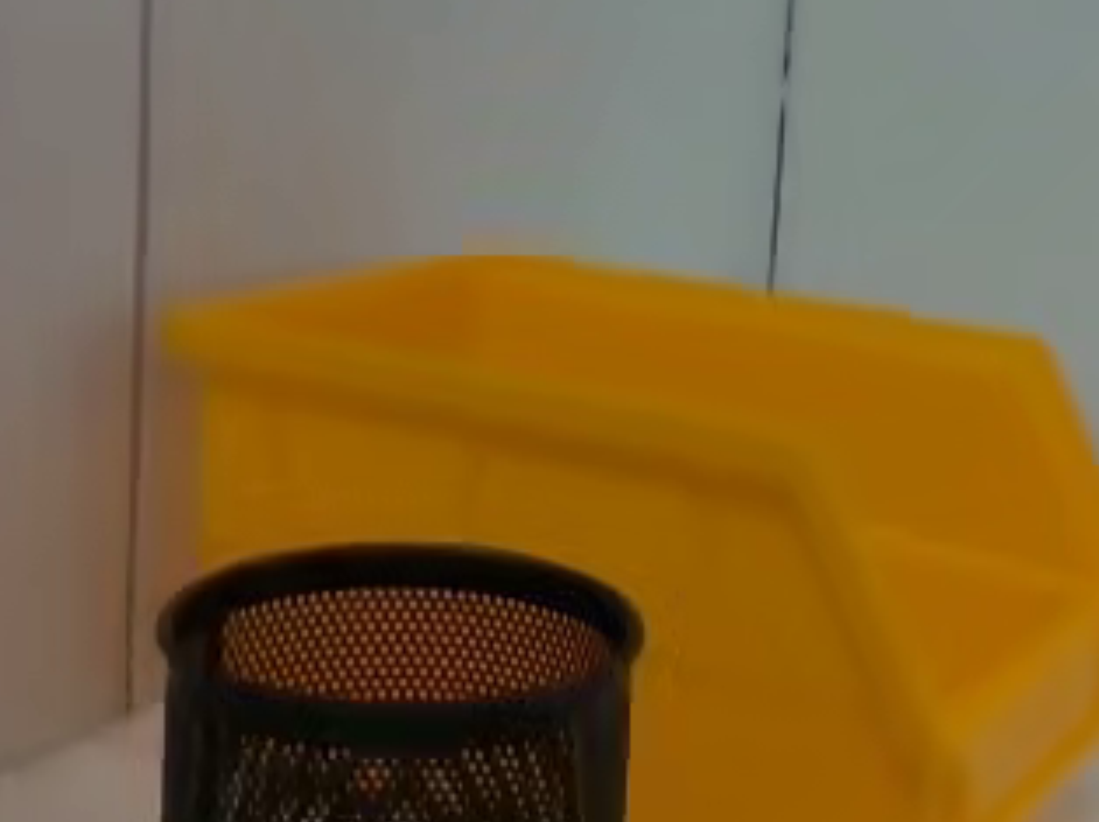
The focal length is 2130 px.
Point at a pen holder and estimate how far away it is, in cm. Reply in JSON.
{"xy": [397, 813], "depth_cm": 33.2}
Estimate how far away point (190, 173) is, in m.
0.569
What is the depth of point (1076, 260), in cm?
86.9
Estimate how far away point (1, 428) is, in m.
0.519
